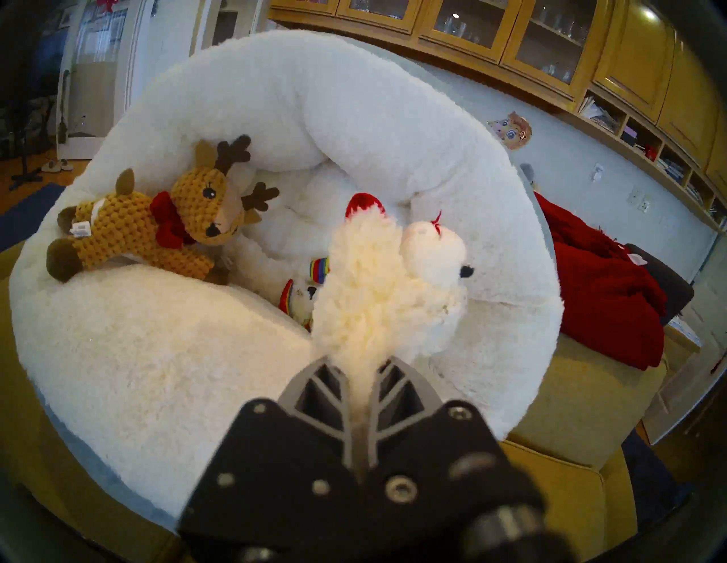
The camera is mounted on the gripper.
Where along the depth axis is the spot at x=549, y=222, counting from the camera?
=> ~0.510 m
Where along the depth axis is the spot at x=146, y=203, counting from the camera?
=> ~0.209 m
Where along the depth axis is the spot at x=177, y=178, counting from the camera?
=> ~0.244 m
